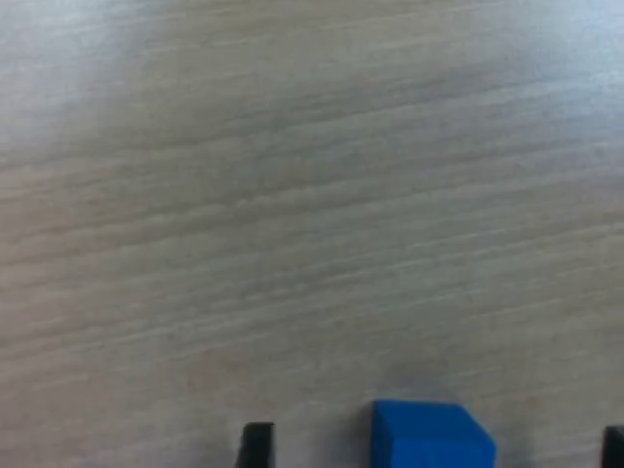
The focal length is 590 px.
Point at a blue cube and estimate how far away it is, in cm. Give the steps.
Pixel: (414, 434)
Edge pixels: (371, 434), (487, 434)
Span in pixels = 487 - 371 = 116 px
Physical span ≈ 3.1 cm
Distance = focal length · physical span / span in pixels = 590 · 3.1 / 116 = 15.8 cm
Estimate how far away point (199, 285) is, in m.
0.162
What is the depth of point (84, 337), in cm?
16.1
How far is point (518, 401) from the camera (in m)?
0.170
